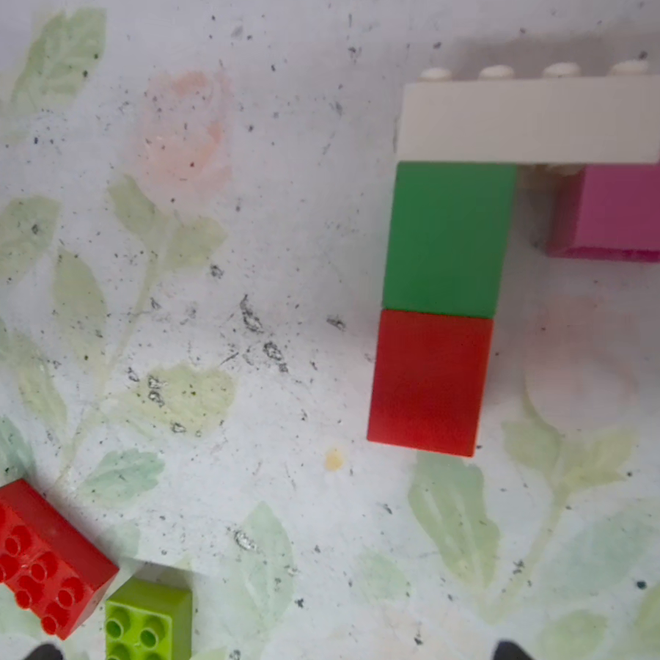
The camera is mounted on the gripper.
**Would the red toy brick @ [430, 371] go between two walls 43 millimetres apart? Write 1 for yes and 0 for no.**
1

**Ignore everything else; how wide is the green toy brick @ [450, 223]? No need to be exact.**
~31 millimetres

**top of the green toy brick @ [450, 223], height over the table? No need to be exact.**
~32 millimetres

